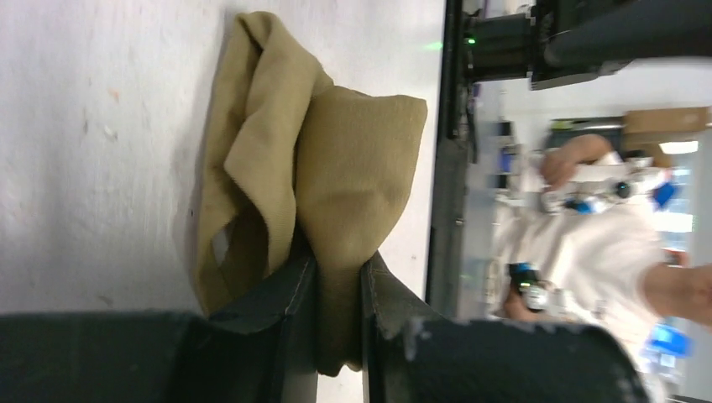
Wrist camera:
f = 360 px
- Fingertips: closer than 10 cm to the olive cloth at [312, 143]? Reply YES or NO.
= YES.
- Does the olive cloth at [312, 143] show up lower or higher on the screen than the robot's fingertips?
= Higher.
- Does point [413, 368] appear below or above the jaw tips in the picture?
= Below.
